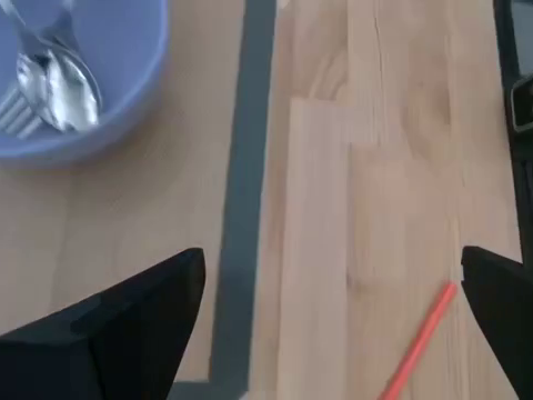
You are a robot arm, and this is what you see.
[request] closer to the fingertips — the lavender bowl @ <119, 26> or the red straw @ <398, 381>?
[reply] The red straw.
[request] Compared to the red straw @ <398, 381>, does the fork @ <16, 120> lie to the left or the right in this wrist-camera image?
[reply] Left.
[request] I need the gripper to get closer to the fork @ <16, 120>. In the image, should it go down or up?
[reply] Up.
